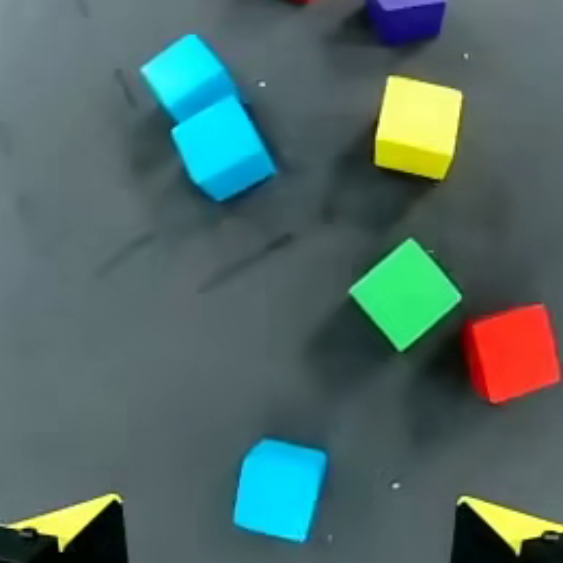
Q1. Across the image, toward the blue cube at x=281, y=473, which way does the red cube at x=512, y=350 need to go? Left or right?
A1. left

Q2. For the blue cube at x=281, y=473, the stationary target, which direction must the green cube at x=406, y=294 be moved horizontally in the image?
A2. left

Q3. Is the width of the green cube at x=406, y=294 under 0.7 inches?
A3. no

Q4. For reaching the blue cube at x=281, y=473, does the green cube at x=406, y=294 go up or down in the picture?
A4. down

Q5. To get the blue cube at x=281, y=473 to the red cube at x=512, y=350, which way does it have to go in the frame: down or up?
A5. up

